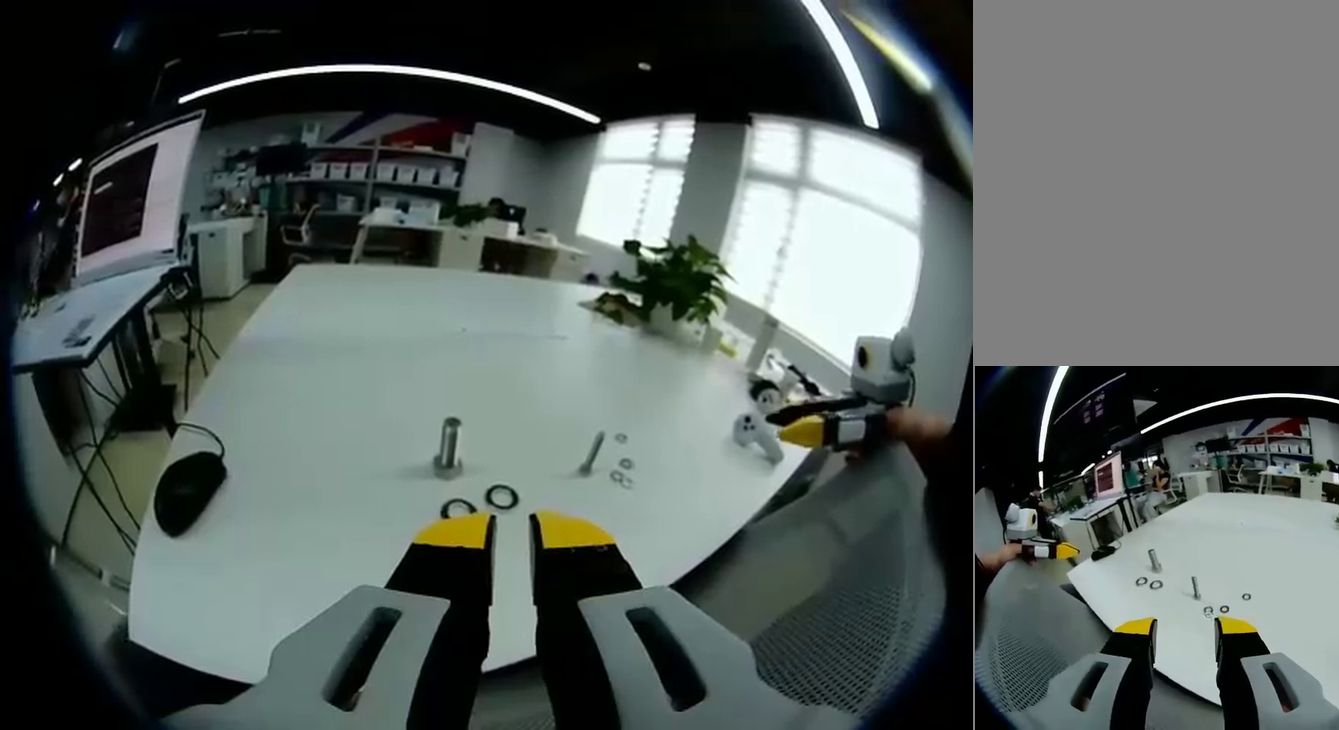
Prompt: What is the distance between the camera and the studs seen at (1153, 559)? Reply in plain English.
Response: The distance from the camera to the studs seen at (1153, 559) is 44 centimeters.

Prompt: Quick one: depth of the spot at (1293, 486)? Reply in plain English.
Response: Measured from the camera, the spot at (1293, 486) is 292 centimeters away.

Prompt: Which one is more distant from the lens: the spot at (1183, 615) or the spot at (1144, 515)? Reply in plain English.
Response: In terms of distance to the camera, between the spot at (1183, 615) and the spot at (1144, 515) the larger belongs to the spot at (1144, 515).

Prompt: Order the spot at (1112, 520) and the spot at (1274, 486) by distance to the camera: which is closest? Reply in plain English.
Response: In this photo, of the spot at (1112, 520) and the spot at (1274, 486), the one closer to the camera is the spot at (1112, 520).

Prompt: Who's farther from the camera here, the spot at (1164, 588) or the spot at (1251, 621)? Reply in plain English.
Response: For the spot at (1164, 588) versus the spot at (1251, 621), the deeper object is the spot at (1164, 588).

